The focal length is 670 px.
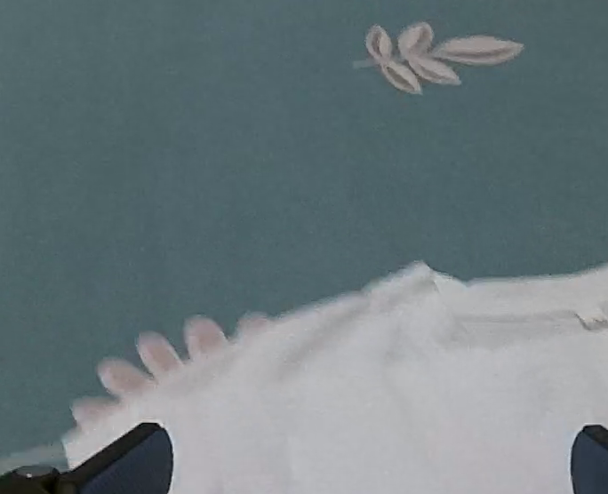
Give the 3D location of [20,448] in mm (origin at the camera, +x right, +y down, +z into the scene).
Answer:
(-140, 95, 291)

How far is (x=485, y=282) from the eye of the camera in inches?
13.27

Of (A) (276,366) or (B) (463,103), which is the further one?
(B) (463,103)

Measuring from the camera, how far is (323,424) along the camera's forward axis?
11.73 inches

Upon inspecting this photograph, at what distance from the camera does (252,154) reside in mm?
407

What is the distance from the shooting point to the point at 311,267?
35.3cm

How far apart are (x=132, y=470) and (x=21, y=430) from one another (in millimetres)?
207

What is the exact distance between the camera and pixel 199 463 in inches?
11.32

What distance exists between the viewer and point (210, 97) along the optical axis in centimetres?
44.2

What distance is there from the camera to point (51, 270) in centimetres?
35.7

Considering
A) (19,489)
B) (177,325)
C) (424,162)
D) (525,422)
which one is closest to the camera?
(19,489)

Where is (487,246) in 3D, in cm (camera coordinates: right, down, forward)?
(10.1, -0.1, 35.7)

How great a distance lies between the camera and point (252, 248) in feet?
1.19

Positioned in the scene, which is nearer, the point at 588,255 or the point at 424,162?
the point at 588,255

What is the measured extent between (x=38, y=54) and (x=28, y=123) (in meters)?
0.09

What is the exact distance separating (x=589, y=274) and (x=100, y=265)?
0.27 meters

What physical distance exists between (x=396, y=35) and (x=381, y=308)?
24.6 centimetres

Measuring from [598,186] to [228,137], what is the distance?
9.24 inches

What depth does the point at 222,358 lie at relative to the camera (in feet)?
1.05

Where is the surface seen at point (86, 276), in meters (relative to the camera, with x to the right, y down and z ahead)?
(-0.120, 0.015, 0.353)

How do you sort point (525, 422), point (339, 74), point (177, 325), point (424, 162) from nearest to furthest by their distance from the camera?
point (525, 422), point (177, 325), point (424, 162), point (339, 74)

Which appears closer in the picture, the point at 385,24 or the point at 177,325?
the point at 177,325
